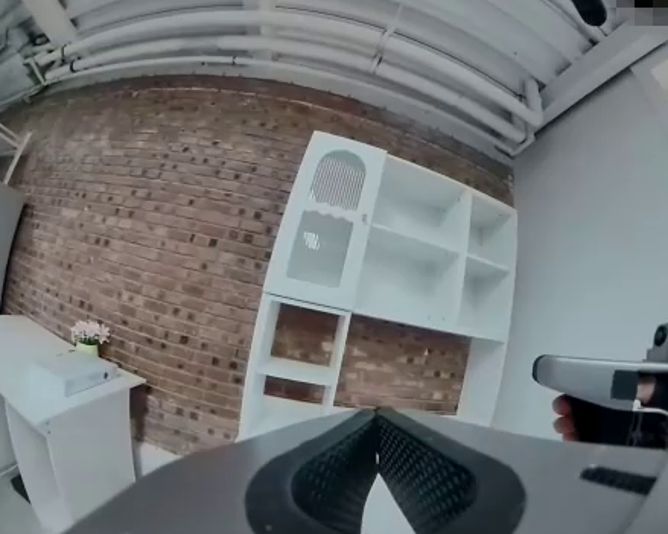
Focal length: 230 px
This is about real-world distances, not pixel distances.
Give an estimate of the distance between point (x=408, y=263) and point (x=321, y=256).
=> 46.7cm
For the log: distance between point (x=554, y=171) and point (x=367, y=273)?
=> 132.5cm
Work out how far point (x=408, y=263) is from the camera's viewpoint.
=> 102.8cm
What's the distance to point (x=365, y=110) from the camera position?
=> 126.8cm
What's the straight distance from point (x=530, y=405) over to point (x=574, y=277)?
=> 71.7cm
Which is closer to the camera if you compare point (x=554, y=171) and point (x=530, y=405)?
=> Point (x=530, y=405)
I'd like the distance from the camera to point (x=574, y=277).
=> 77.2cm
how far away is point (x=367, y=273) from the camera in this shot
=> 100.2cm
